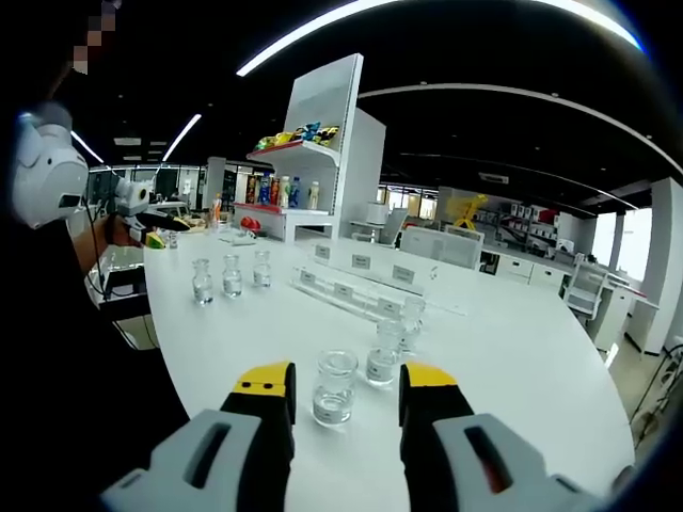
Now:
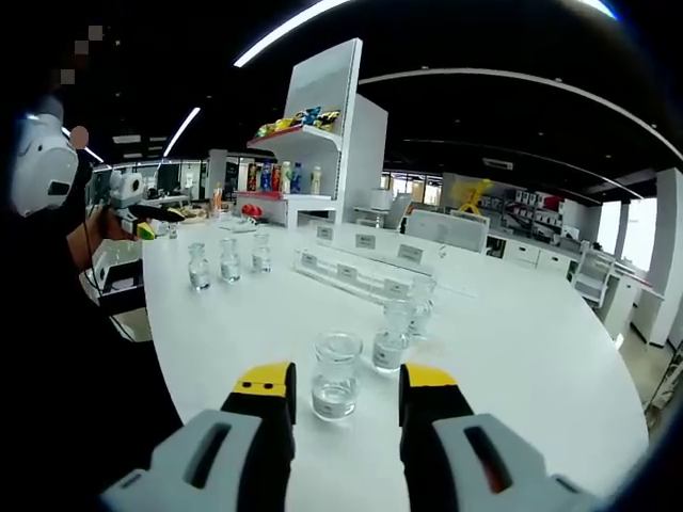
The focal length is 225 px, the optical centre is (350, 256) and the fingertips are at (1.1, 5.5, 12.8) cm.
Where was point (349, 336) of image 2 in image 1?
[347, 354]
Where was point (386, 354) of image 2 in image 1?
[378, 369]
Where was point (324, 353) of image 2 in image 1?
[325, 368]
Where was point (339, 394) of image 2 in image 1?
[337, 403]
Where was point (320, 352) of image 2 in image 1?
[322, 367]
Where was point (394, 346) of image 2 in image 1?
[385, 361]
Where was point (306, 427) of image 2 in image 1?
[307, 431]
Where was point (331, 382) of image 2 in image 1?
[329, 392]
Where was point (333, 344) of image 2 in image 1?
[333, 360]
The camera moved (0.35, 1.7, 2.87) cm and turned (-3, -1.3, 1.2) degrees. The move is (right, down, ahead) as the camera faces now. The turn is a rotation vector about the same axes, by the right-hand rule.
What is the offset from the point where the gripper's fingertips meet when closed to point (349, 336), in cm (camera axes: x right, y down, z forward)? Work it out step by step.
Match in image 1: (347, 354)
Lens distortion: small
Corrected for the turn = (347, 354) rotated by (3, 1.3, -1.2) degrees = (354, 340)
Parallax in x = 354 - 349 = 5 px, too small to triangulate
Depth: about 17.8 cm
Right of the camera: about -0.1 cm
Down from the camera: about 6.7 cm
From the fingertips = (right, down, depth) - fingertips = (-0.1, 6.7, 17.8) - (1.1, 5.5, 12.8) = (-1.2, 1.2, 5.0) cm
Is that point where the fingertips would close? no
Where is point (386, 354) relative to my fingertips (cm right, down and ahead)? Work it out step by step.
Match in image 1: (378, 369)
Lens distortion: small
Corrected for the turn = (378, 369) rotated by (3, 1.3, -1.2) degrees = (385, 354)
Parallax in x = 385 - 386 = -1 px, too small to triangulate
Depth: about 23.6 cm
Right of the camera: about 4.1 cm
Down from the camera: about 11.2 cm
From the fingertips = (right, down, depth) - fingertips = (4.1, 11.2, 23.6) - (1.1, 5.5, 12.8) = (3.0, 5.7, 10.8) cm
Is that point where the fingertips would close? no
